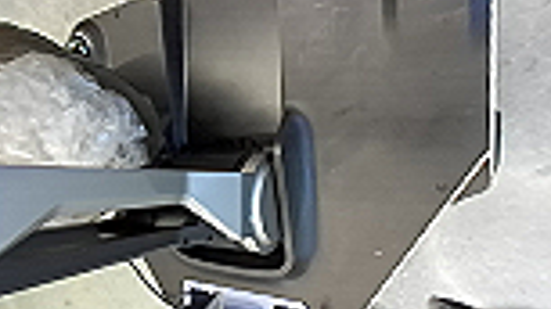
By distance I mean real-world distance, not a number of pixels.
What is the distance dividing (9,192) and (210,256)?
0.34 metres

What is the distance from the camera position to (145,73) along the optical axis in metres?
0.51

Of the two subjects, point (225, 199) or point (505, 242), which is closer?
point (225, 199)

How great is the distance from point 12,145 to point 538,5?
691mm

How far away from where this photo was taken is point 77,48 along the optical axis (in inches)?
21.63

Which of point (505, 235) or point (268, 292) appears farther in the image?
point (505, 235)

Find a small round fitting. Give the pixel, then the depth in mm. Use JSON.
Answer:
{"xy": [81, 41], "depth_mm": 544}

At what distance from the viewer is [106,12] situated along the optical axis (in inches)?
21.07

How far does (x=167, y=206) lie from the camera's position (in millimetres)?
323

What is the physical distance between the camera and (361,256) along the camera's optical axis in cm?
39.1

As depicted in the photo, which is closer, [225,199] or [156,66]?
[225,199]

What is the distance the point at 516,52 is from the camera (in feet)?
1.71

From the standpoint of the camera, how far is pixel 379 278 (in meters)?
0.39

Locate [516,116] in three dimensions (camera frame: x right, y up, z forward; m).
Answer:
(0.407, 0.064, 0.544)

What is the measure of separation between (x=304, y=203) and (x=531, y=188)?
443 millimetres

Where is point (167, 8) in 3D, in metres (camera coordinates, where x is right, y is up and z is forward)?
(-0.164, 0.222, 0.499)

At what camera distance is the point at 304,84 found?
15.63 inches

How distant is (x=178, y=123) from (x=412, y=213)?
14.22 inches
